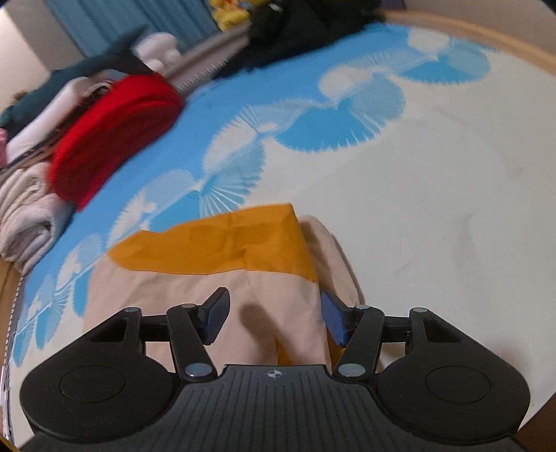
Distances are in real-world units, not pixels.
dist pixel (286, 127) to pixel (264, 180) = 133 millimeters.
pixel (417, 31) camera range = 486 millimeters.
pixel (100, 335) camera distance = 69 millimeters.
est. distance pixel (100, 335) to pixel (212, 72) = 1304 millimeters.
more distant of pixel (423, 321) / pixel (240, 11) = Pixel (240, 11).
